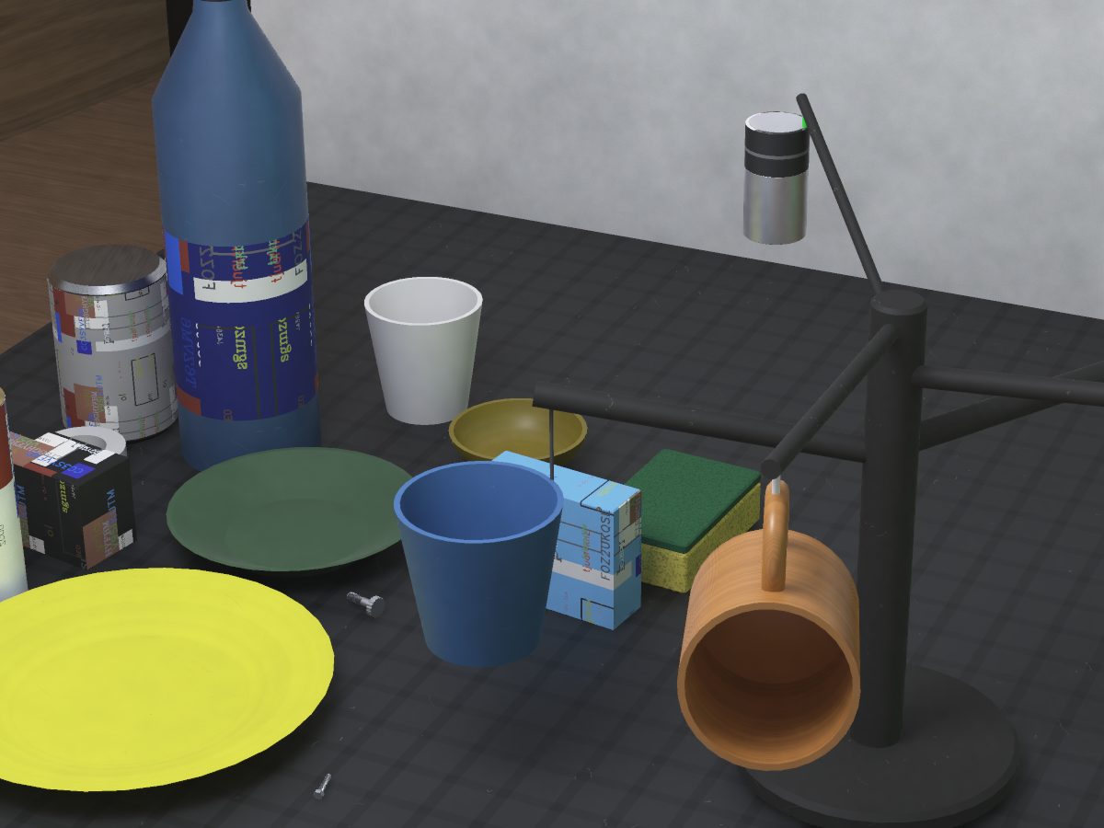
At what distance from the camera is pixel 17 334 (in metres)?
3.77

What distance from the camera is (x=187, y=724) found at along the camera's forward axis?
1.33 meters

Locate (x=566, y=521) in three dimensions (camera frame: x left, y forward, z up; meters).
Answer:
(-0.008, 1.408, -0.059)

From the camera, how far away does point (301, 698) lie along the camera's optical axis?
52.50 inches

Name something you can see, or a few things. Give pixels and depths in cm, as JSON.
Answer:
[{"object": "box", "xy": [71, 496], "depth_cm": 146.8}, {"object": "can", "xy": [113, 340], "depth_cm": 159.0}]

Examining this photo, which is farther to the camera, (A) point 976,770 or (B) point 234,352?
(B) point 234,352

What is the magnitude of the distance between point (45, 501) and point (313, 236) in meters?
0.49

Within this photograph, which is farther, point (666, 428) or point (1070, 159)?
point (1070, 159)

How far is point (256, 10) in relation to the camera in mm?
1981

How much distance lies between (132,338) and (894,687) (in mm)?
564

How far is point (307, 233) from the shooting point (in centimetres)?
155.4

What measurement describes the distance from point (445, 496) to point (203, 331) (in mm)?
329

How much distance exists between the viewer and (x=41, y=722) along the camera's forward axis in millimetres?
1338

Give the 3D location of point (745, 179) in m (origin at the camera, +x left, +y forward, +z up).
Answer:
(-0.099, 1.320, 0.120)

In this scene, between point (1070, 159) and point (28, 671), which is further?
point (1070, 159)

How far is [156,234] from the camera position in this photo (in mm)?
4099

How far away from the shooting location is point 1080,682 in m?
1.37

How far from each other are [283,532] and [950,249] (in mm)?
558
